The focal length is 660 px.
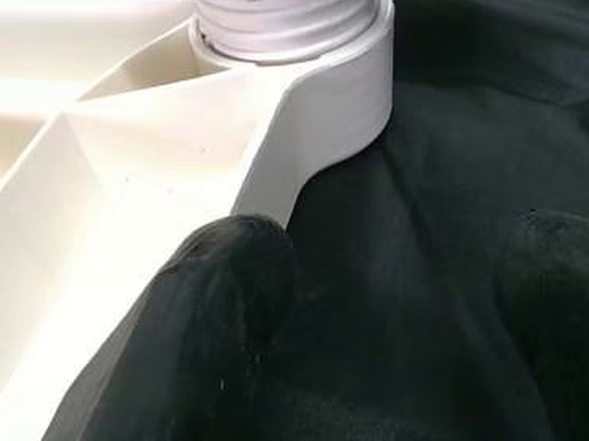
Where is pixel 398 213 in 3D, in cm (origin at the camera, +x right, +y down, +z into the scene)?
(2.4, -0.2, 15.0)

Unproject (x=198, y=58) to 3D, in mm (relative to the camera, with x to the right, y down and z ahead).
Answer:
(-23, -39, 157)

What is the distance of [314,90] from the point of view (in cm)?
14.8

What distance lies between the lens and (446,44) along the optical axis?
19.8 centimetres

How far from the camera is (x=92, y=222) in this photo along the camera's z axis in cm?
15.2

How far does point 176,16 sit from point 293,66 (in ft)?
0.157

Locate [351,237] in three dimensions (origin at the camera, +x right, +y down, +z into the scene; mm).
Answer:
(13, 4, 147)

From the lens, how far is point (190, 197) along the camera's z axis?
153mm

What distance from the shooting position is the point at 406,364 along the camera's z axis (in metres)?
0.122

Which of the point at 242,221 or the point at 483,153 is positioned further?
the point at 483,153

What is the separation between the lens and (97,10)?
180 mm

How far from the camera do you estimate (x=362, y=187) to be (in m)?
0.158

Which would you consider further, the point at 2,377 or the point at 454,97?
the point at 454,97

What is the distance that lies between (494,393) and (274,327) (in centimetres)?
4.2

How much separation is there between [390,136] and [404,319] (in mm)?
59

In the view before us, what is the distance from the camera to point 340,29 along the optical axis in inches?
5.78

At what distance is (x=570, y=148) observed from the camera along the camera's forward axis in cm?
16.1

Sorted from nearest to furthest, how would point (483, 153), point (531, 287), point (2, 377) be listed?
point (531, 287) < point (2, 377) < point (483, 153)

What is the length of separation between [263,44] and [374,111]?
34mm

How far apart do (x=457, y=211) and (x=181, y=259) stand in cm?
8.2

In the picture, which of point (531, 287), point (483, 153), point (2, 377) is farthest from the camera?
point (483, 153)

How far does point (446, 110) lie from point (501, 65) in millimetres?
27

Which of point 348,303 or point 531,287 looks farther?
point 348,303
